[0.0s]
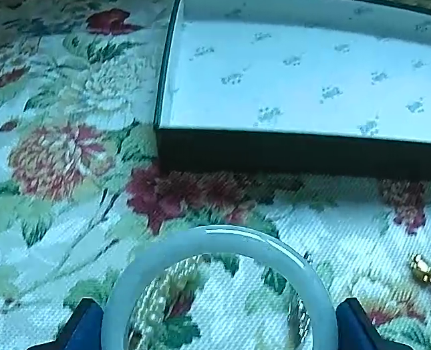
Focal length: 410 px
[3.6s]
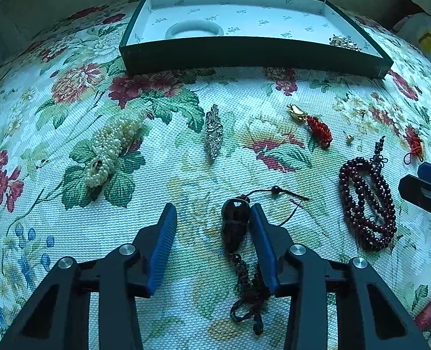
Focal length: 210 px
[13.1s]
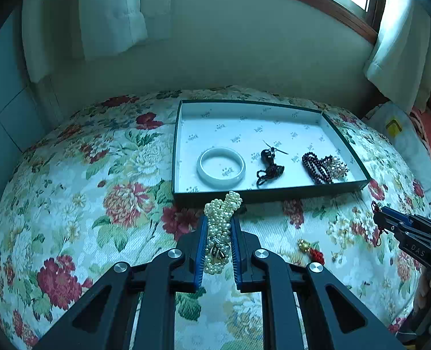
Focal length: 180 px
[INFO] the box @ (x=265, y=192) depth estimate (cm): 20.1
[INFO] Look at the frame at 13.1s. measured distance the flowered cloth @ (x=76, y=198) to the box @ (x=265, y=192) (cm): 26.6
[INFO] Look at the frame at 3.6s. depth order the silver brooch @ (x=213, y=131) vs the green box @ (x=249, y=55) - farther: green box
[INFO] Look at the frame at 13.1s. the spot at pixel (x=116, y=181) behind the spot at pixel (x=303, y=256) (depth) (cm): 4.9
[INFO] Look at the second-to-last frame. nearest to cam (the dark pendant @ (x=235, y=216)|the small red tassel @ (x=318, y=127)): dark pendant
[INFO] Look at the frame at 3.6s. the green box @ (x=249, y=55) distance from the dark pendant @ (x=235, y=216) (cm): 15.2
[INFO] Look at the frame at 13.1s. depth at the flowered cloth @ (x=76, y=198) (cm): 20.2
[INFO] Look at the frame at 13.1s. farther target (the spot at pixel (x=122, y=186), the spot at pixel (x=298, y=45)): spot at pixel (x=298, y=45)
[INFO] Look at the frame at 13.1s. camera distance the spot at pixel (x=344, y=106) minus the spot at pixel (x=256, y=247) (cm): 52.9
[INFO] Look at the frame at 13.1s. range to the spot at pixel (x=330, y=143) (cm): 32.8
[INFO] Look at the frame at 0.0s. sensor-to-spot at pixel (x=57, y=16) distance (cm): 42.5
